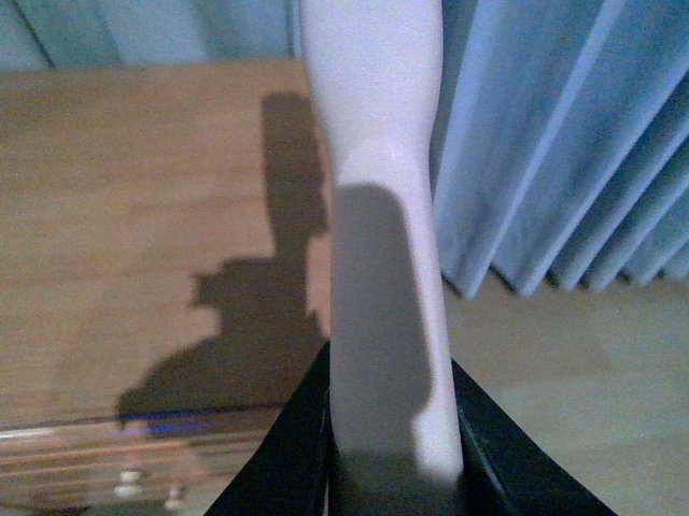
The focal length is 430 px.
[request] Compute the depth of the spot at pixel <73, 411> in camera coordinates.
1: 81.9 cm 2: 46.6 cm 3: 144.2 cm 4: 26.5 cm
[reply] 4
[request] Compute the depth of the spot at pixel <278, 188> in camera coordinates.
1: 38.8 cm 2: 22.1 cm
[reply] 1
[request] Compute the depth of the spot at pixel <391, 262> in camera coordinates.
1: 16.4 cm 2: 4.2 cm 3: 8.3 cm
[reply] 3
